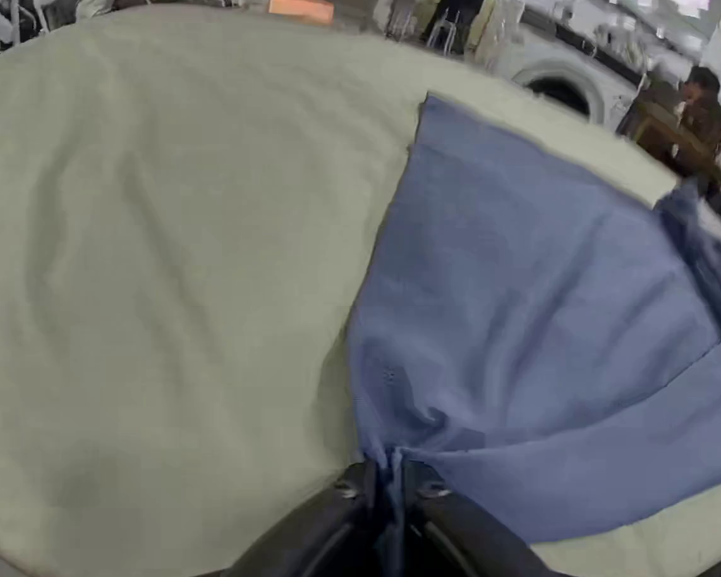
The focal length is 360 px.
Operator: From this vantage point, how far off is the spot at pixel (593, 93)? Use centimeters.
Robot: I'd estimate 108.6 centimeters.
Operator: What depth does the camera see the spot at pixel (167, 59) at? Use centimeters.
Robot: Looks like 32.8 centimeters.
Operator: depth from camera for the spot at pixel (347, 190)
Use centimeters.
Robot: 22.0 centimeters from the camera.
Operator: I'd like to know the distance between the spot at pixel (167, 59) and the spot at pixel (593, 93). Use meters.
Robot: Roughly 1.451 meters in a straight line.
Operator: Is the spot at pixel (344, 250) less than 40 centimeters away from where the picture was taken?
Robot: yes
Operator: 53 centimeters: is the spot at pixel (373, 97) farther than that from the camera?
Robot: no
